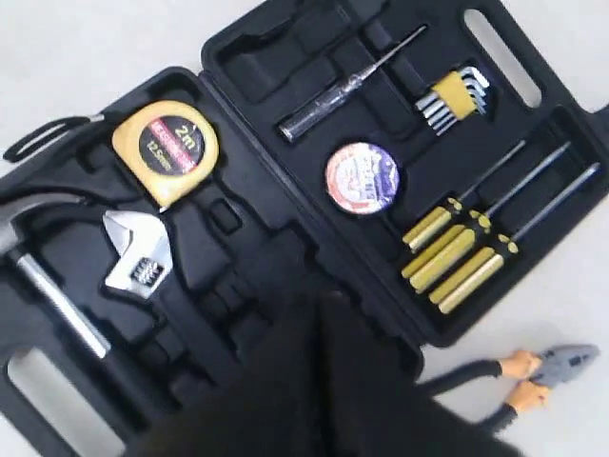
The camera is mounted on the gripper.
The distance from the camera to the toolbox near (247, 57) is 34.0 cm.
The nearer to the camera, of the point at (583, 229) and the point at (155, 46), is the point at (155, 46).
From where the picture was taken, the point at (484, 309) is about 34.7 cm away.
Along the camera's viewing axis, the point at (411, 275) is 34.0 cm out.
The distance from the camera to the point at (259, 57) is 34.1 cm.
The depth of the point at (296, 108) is 32.7 cm.
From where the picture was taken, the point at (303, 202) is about 32.0 cm away.
